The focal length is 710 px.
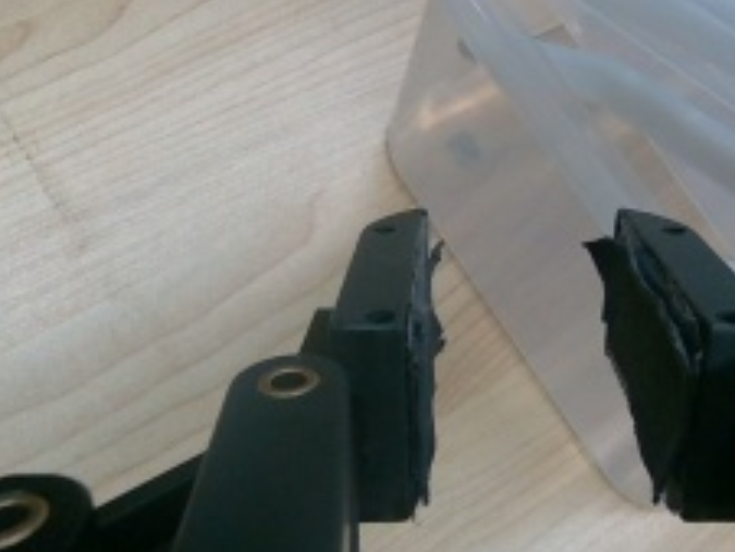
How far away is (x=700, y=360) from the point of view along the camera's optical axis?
0.249 ft

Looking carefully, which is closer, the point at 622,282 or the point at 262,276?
the point at 622,282

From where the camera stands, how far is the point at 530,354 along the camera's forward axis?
23.1 centimetres

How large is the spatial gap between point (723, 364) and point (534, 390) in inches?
6.41

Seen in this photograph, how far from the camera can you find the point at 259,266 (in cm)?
23.4

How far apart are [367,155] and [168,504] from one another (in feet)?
0.630

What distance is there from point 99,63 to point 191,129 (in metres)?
0.037

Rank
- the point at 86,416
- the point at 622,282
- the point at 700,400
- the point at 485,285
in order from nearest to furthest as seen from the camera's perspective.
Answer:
the point at 700,400
the point at 622,282
the point at 86,416
the point at 485,285

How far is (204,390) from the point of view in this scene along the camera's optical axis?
0.221 metres

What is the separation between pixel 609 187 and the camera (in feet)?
0.484

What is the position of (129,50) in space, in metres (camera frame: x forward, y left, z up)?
(0.251, 0.078, 0.075)

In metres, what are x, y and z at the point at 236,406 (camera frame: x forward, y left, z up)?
(0.073, 0.013, -0.013)

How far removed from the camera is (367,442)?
0.082m

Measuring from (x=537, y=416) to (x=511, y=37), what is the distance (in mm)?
129

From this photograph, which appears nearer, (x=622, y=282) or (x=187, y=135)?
(x=622, y=282)

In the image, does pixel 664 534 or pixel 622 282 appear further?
pixel 664 534

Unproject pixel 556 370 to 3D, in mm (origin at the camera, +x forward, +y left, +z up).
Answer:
(226, -62, -31)

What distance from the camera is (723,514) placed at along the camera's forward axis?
0.080 m

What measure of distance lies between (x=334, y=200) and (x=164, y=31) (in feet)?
0.272

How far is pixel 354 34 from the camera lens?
26.5cm

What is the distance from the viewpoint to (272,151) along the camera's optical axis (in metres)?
0.247

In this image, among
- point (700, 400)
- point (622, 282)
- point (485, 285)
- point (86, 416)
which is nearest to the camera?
point (700, 400)

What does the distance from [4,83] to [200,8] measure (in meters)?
0.067
